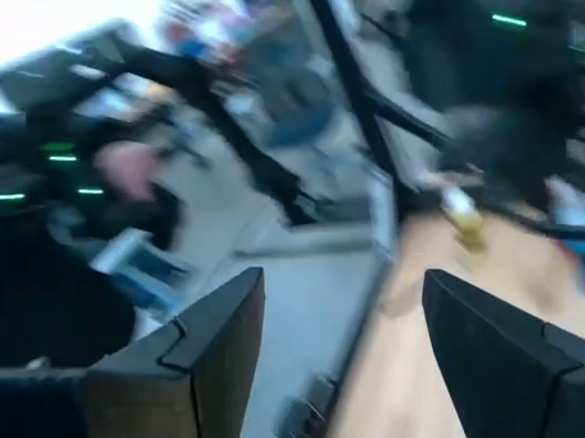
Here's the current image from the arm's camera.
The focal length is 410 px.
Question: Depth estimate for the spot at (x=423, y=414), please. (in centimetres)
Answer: It's about 45.0 centimetres away.

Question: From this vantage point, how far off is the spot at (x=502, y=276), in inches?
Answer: Around 21.6 inches.

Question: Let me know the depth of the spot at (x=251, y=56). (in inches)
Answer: Looks like 117.2 inches.

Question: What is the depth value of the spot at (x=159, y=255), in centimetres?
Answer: I'd estimate 167.5 centimetres.

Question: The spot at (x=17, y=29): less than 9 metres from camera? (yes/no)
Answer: yes

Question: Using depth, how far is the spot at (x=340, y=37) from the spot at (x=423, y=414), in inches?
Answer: 20.2 inches

